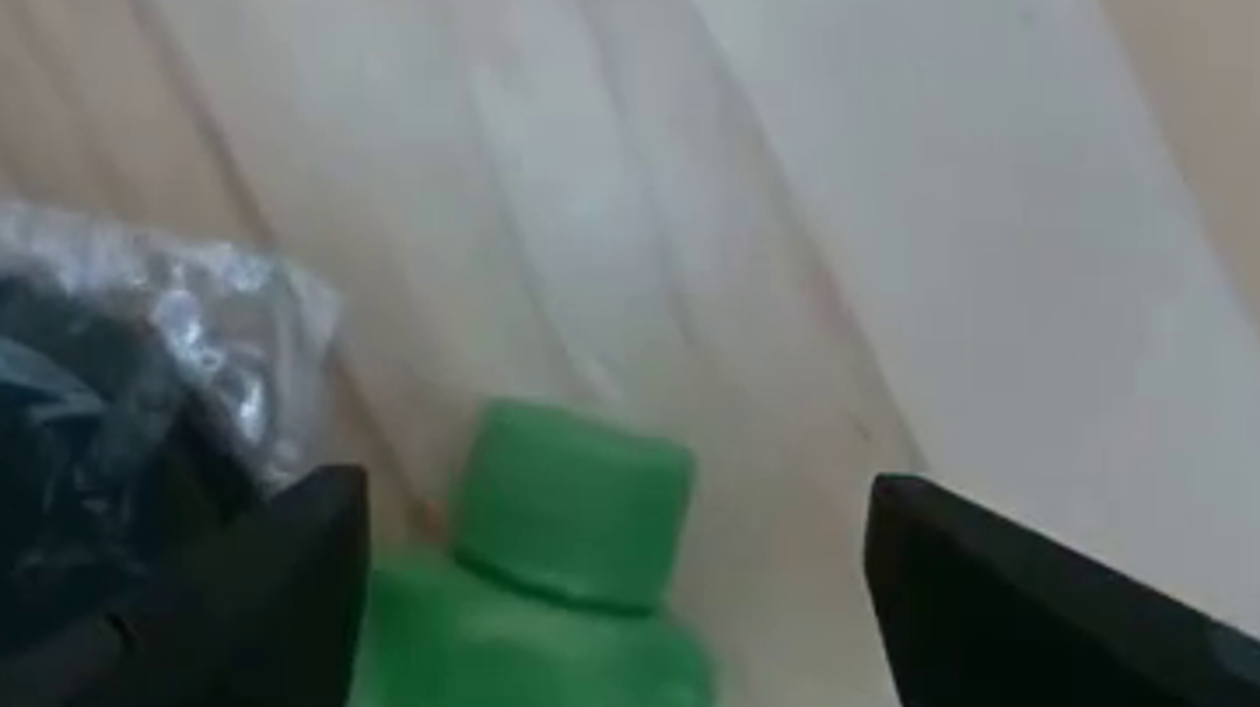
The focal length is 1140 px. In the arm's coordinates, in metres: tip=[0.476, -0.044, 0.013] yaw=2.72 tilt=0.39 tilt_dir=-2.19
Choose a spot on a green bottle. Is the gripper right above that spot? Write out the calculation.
Green bottle: pixel (530, 701)
Spot straight below the gripper: (620, 518)
Offset right in the picture ≈ -0.009 m
Offset up in the picture ≈ -0.016 m
Picture right, in the arm's axes = (cos(yaw), sin(yaw)) = (cos(2.72), sin(2.72)) = (-0.912, 0.409)
Picture up, in the arm's axes = (-sin(yaw), cos(yaw)) = (-0.409, -0.912)
Move = offset right × picture right + offset up × picture up = -0.009 × (-0.912, 0.409) + (-0.016) × (-0.409, -0.912) = (0.015, 0.011) m
New position = tip + move = (0.476, -0.044) + (0.015, 0.011) = (0.491, -0.033) m
Distance to move = √(0.015² + 0.011²) = 0.019 m
Lined up (within 0.02 m)? 0.019 < 0.02, so yes
